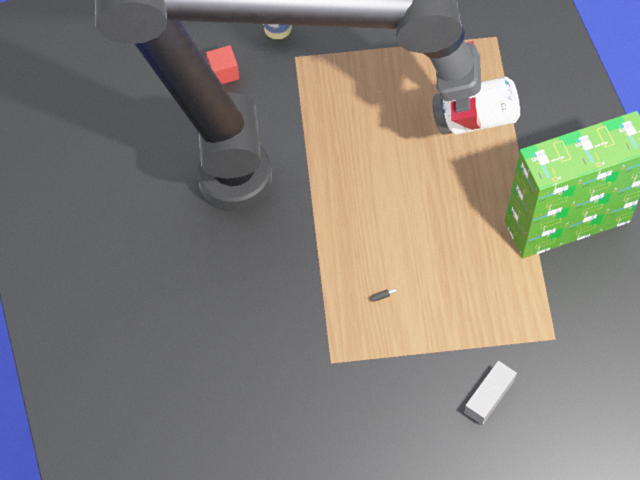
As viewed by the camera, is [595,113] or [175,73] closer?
[175,73]

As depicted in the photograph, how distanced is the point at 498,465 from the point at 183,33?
2.284ft

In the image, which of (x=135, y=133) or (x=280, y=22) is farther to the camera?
(x=135, y=133)

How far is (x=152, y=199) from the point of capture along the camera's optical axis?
80.71 inches

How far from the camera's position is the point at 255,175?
2.024 metres

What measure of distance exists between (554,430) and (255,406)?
0.402 m

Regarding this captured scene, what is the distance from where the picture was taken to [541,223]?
75.12 inches

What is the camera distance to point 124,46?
7.114 feet

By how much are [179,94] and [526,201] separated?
482mm

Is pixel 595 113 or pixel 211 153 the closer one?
pixel 211 153

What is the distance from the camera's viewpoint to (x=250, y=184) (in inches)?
79.45

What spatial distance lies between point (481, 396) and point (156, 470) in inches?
17.40

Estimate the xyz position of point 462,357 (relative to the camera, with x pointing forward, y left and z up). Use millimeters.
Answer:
(1933, -195, -161)

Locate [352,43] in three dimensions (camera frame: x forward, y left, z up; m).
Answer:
(2.163, -0.050, 0.301)

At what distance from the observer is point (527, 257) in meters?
1.997

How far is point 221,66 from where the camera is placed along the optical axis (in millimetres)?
2105

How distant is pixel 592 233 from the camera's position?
2.005 m

